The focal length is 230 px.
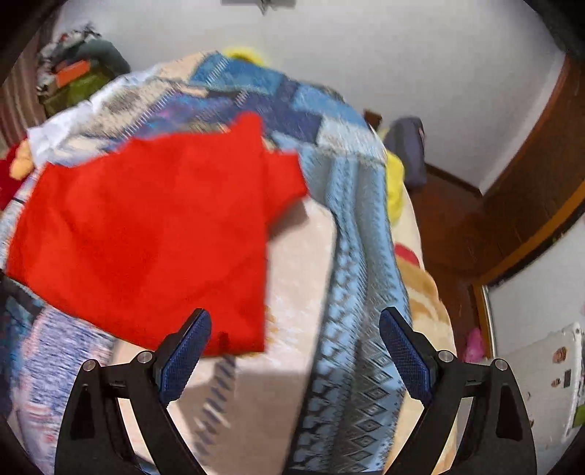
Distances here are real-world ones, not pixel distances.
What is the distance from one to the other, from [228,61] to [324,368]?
749 millimetres

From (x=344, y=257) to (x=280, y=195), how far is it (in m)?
0.084

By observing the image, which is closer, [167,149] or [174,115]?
[167,149]

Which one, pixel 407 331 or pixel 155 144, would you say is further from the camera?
pixel 155 144

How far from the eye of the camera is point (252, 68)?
49.1 cm

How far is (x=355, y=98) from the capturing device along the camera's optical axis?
3.787ft

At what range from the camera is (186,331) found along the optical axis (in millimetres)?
86

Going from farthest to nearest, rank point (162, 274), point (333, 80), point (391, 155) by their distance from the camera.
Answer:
point (333, 80)
point (391, 155)
point (162, 274)

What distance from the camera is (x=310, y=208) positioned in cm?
23.6

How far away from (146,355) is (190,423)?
0.107m

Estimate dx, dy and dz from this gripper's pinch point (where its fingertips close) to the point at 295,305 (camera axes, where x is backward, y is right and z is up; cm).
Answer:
(-6.1, 0.0, -1.4)

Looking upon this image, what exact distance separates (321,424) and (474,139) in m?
1.955

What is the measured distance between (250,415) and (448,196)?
1829 millimetres

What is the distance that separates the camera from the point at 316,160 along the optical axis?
0.322 meters

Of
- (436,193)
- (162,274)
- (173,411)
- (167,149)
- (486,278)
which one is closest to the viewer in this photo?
(173,411)

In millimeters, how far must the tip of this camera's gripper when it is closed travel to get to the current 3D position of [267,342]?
66

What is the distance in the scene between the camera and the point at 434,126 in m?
1.192

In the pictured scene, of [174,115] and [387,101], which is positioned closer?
[174,115]

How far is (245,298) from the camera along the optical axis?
17.8cm

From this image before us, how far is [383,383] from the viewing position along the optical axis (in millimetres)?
151

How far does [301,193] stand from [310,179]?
0.316ft

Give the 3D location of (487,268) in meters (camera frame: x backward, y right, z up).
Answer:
(-1.088, 1.285, -0.147)

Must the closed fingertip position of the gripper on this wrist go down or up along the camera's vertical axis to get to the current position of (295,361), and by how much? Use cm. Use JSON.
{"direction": "down", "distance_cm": 5.7}

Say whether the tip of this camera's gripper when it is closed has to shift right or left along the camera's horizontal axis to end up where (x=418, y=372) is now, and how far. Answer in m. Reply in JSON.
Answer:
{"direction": "right", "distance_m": 0.046}

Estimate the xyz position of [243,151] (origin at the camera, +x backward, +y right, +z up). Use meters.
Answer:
(-0.236, -0.059, 0.109)

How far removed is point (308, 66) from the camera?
39.66 inches

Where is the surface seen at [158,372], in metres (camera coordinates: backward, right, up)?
(-0.060, -0.048, -0.045)
